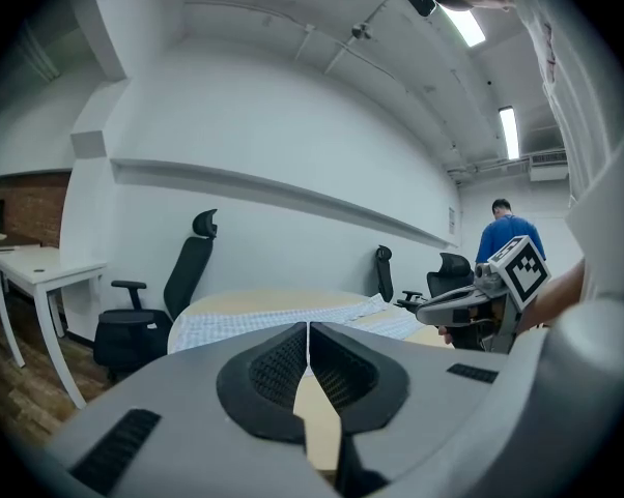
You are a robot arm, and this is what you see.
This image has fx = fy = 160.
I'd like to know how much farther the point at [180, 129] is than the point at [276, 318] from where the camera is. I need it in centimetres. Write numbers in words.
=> Twenty-three centimetres.
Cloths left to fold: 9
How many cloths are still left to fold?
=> There are 9 cloths left to fold.
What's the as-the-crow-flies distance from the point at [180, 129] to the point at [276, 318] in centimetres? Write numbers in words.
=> One hundred thirty-nine centimetres.
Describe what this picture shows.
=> A gripper is held over a table with a checkered cloth on it, in a white-walled room with black office chairs and a person in a blue top in the background.
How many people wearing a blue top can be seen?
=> Just one.
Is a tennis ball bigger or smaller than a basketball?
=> A tennis ball is smaller than a basketball.
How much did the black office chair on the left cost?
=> The photo can't show what the chair cost, so I can't tell.
